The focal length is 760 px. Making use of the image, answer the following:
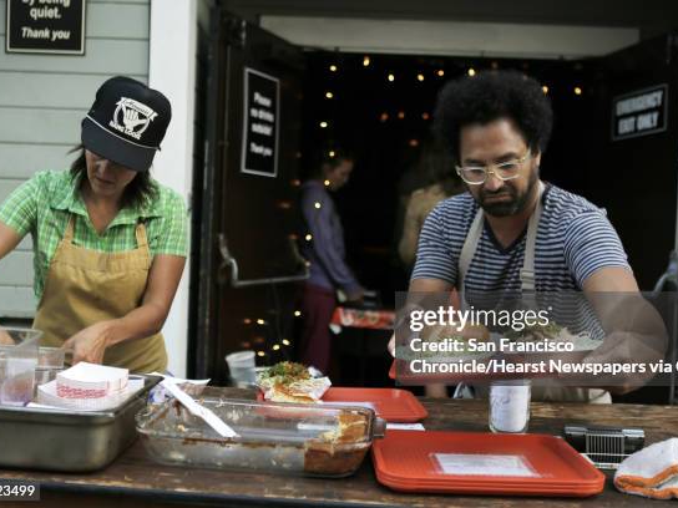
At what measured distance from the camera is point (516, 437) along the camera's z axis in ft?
6.10

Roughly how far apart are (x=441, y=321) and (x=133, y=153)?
1069mm

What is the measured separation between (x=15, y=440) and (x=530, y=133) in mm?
1687

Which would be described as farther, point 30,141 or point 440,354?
point 30,141

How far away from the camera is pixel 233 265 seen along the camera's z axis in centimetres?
441

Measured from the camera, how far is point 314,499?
4.79 ft

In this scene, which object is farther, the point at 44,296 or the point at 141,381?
the point at 44,296

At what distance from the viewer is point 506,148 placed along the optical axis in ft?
7.47

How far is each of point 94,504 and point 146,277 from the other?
1208 mm

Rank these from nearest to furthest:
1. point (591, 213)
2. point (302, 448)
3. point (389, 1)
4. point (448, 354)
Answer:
point (302, 448)
point (448, 354)
point (591, 213)
point (389, 1)

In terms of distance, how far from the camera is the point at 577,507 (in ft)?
4.89

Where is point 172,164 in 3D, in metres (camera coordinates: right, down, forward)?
(-0.89, -0.47, 4.03)

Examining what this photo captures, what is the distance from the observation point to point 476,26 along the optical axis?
516 cm

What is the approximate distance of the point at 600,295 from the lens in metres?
2.10

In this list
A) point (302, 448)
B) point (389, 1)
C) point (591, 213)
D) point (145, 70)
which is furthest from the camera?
point (389, 1)

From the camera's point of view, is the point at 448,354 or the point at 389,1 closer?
the point at 448,354

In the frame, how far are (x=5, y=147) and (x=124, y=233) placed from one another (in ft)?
5.80

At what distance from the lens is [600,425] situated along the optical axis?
81.8 inches

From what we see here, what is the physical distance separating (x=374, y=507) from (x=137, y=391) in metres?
0.68

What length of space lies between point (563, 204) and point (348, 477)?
118cm

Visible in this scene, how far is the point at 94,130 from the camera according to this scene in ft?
7.59

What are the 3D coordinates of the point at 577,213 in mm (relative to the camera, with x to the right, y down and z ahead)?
(723, -123, 2311)

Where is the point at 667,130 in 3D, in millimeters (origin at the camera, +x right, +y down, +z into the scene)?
(1950, -736, 4537)
